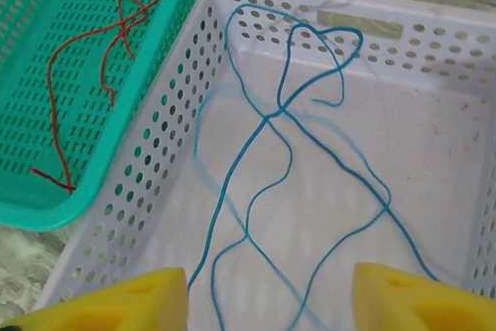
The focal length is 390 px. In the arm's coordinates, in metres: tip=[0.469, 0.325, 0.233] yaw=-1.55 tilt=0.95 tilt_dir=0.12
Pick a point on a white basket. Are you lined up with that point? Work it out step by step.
White basket: at (444, 107)
Going straight down, the gripper lands at: (313, 326)
Error right in the image: about 0.122 m
Error up in the image: about 0.160 m
Image right, in the arm's axes = (cos(yaw), sin(yaw)) = (cos(-1.55), sin(-1.55)) = (0.021, -1.000)
Image up, in the arm's axes = (-sin(yaw), cos(yaw)) = (1.000, 0.021)
Move = error right * image right + error up * image up = 0.122 * (0.021, -1.000) + 0.160 * (1.000, 0.021) = (0.163, -0.119) m
Target = tip + move = (0.469, 0.325) + (0.163, -0.119) = (0.632, 0.206) m
Length of the move = sqrt(0.163^2 + (-0.119)^2) = 0.202 m
Lined up (within 0.02 m)? 0.202 >= 0.02, so no
